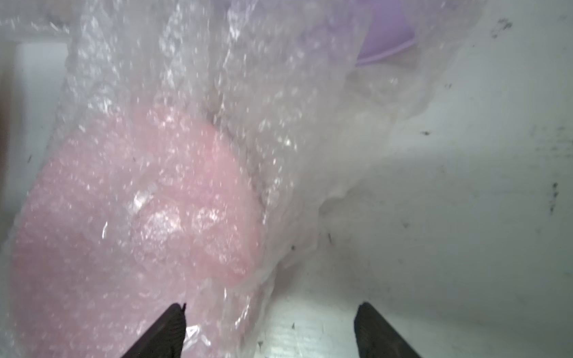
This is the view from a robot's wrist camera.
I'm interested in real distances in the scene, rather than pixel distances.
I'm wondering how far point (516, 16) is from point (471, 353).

0.198m

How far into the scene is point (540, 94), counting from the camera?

0.153m

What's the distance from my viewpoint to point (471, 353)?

0.135m

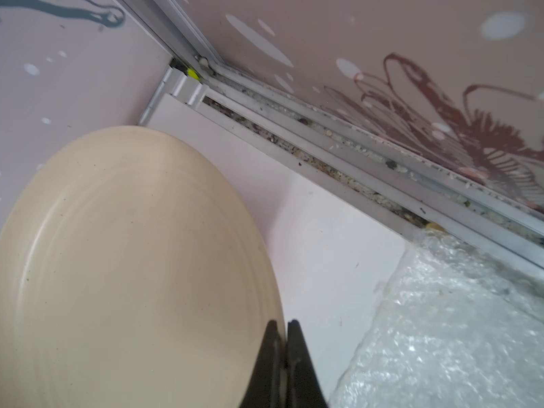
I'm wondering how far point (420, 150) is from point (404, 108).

0.065m

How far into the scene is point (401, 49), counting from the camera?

0.106m

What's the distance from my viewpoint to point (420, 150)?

0.197m

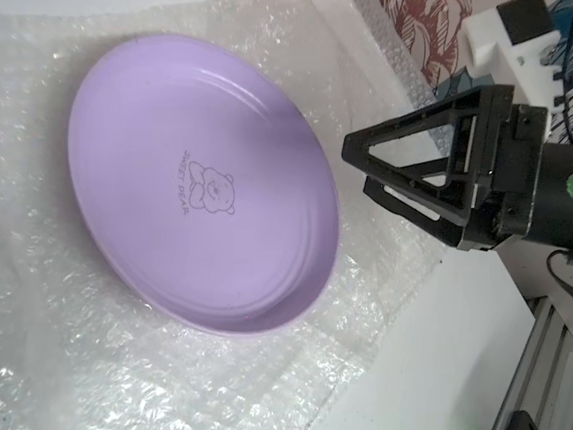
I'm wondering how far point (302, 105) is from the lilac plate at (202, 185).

0.159m

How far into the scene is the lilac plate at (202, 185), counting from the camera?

0.294m

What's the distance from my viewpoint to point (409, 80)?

0.565m

